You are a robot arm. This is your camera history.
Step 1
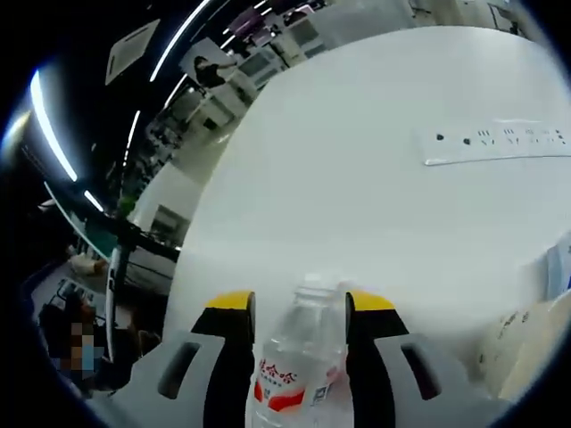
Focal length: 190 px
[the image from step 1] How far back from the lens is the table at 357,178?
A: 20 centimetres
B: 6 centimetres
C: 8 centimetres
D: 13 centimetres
A
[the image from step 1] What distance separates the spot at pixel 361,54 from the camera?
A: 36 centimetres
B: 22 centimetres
A
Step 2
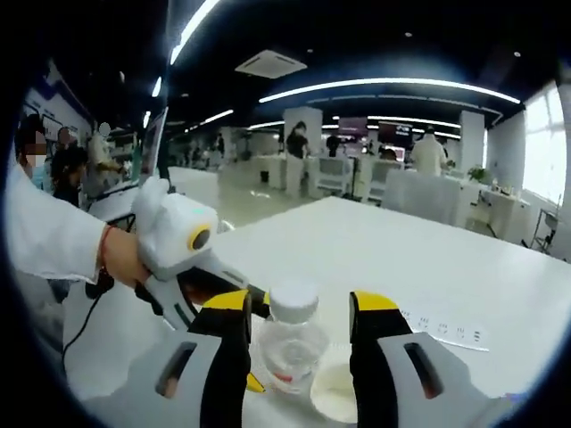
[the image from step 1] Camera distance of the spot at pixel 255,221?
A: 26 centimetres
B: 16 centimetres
A
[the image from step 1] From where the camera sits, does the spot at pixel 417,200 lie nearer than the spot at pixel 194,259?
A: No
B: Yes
B
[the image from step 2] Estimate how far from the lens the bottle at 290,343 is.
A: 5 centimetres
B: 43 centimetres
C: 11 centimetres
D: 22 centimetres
C
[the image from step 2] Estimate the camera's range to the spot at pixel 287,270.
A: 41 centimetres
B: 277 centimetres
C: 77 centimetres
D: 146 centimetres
A
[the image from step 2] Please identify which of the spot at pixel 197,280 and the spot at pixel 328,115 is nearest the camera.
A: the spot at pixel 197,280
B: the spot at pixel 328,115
A
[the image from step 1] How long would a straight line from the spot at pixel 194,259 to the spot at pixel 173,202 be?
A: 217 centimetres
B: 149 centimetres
B
